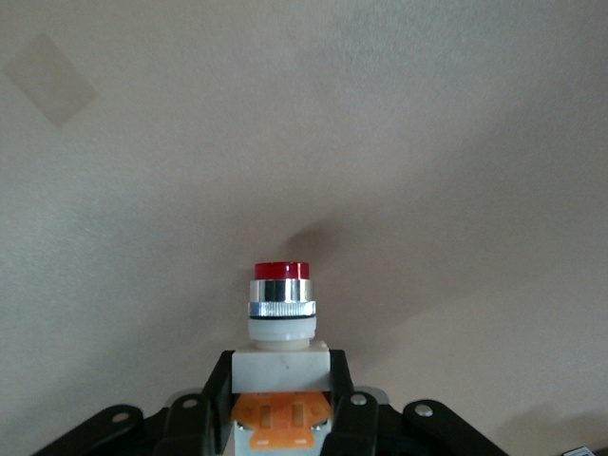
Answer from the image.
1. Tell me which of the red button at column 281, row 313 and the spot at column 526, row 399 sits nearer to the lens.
red button at column 281, row 313
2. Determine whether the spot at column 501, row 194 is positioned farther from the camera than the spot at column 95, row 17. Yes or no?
Yes.
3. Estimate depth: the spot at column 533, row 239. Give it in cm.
18.0
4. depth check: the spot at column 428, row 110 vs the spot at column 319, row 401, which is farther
spot at column 428, row 110
